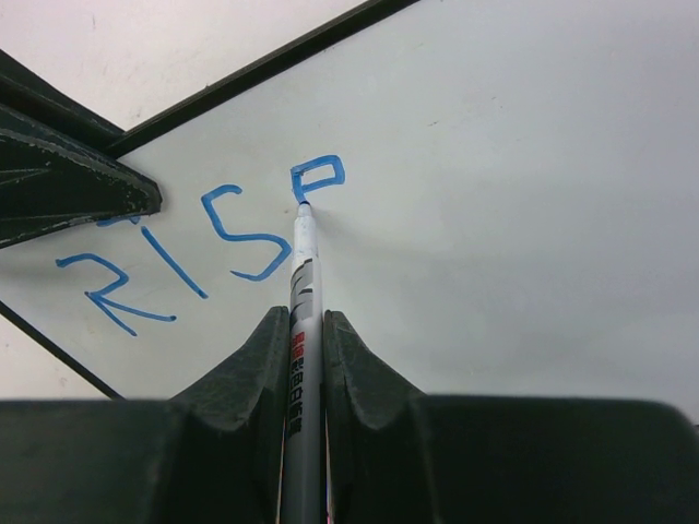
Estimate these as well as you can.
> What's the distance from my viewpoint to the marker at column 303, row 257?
6 inches
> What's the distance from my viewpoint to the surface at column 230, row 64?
17 inches
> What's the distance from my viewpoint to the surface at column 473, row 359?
9 inches
